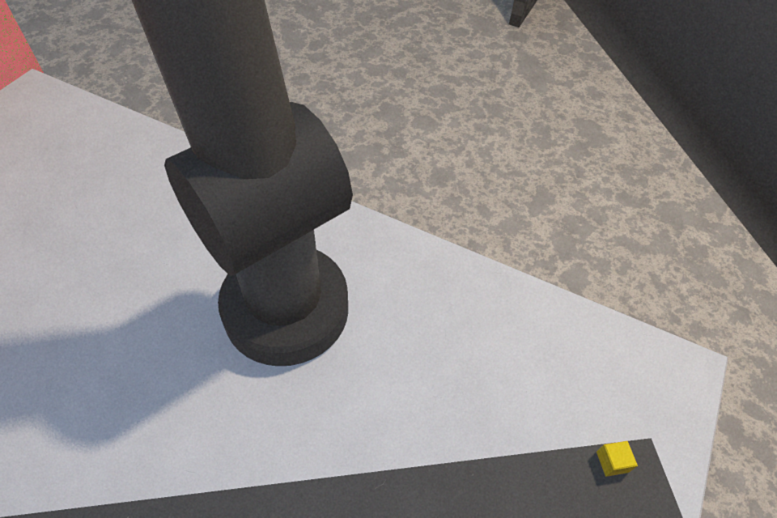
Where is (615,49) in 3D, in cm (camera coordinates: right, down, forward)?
(4.1, -3.8, 10.3)

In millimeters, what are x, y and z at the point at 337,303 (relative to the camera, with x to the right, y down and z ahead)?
(-48, 41, 536)

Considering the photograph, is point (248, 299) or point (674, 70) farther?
point (248, 299)

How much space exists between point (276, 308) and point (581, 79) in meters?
1.877

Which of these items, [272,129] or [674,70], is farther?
[272,129]

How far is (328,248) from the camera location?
2.023 ft

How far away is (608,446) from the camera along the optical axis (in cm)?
47.8

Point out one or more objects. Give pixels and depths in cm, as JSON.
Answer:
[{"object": "cube", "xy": [617, 458], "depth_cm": 47.2}]

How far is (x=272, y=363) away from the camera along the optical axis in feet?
1.727

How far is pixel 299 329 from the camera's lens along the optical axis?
0.518 m

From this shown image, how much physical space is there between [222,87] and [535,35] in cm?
213.3

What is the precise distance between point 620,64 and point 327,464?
1.448 feet

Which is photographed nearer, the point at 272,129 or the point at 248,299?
the point at 272,129

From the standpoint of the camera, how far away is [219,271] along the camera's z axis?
0.594 m

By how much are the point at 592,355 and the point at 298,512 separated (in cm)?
30.5

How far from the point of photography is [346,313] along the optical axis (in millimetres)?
551

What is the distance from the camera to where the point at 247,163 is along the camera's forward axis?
368 millimetres

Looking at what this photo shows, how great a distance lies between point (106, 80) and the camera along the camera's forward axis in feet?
6.443
